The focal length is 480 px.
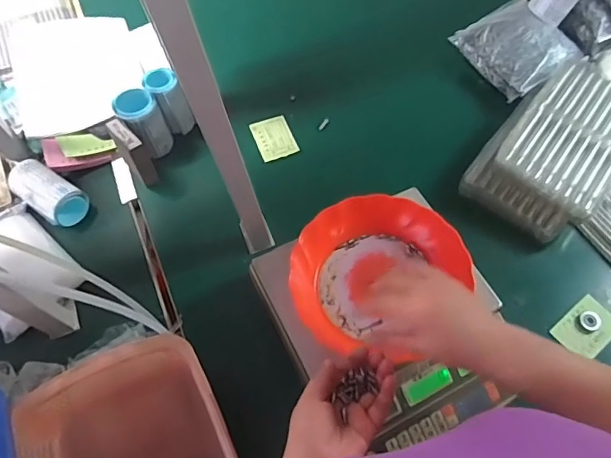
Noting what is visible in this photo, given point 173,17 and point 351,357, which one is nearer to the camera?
point 173,17

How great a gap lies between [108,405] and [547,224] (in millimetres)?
662

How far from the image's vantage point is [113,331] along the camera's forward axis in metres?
0.677

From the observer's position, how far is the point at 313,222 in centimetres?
59.0

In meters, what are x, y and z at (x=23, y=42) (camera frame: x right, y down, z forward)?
(-0.515, -0.344, 0.947)

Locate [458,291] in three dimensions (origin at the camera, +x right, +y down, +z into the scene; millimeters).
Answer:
(138, 56, 416)

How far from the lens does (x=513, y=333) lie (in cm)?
40.3

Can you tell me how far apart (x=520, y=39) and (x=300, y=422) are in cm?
78.0

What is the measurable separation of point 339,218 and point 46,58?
675mm

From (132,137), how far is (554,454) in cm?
68.1

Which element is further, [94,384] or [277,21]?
[277,21]

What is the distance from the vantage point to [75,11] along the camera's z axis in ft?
3.440

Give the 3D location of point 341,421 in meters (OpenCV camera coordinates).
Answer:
(0.036, 0.181, 0.445)

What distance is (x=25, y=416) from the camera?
1.806 feet

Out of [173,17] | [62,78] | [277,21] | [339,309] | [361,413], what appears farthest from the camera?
[277,21]

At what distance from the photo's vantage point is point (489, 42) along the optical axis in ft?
2.850

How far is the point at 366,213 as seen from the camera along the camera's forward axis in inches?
23.21

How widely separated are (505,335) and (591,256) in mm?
425

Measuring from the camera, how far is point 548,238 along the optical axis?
0.705 metres

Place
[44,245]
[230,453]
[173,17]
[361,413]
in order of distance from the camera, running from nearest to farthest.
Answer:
[173,17] < [361,413] < [230,453] < [44,245]

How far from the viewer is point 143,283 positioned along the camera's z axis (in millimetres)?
744

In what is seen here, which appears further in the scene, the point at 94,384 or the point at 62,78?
the point at 62,78

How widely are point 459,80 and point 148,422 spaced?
0.785 m
